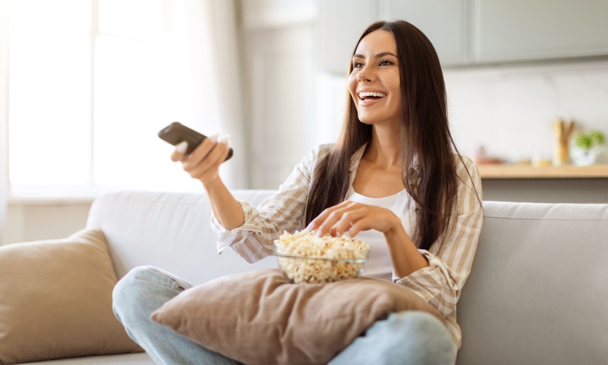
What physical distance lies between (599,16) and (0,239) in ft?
10.9

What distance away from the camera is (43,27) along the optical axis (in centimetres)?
324

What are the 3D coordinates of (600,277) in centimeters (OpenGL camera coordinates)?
(69, -22, -138)

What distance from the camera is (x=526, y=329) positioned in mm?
1432

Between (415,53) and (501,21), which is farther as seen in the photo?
(501,21)

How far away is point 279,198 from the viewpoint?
165 cm

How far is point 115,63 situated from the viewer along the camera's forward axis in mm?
3566

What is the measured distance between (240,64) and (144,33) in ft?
3.31

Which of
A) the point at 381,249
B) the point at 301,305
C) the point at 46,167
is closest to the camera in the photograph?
the point at 301,305

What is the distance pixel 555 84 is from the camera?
3.69 m

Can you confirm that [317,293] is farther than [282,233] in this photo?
No

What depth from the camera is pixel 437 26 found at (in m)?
3.65

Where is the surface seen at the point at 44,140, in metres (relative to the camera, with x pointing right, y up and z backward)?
(-1.42, 0.23, -3.25)

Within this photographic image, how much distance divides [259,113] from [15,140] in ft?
6.28

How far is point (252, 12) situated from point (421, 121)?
3.25 metres

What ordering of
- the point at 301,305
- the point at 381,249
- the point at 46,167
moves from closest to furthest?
the point at 301,305 < the point at 381,249 < the point at 46,167

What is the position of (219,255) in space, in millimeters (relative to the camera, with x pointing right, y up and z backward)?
(-264, -229, -1854)

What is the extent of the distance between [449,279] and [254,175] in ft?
11.0

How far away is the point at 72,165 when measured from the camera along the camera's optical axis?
11.1 feet

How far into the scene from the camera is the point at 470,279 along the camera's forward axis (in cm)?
151

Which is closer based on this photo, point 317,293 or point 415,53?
point 317,293

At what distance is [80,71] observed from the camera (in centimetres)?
338

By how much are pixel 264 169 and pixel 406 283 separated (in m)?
3.33
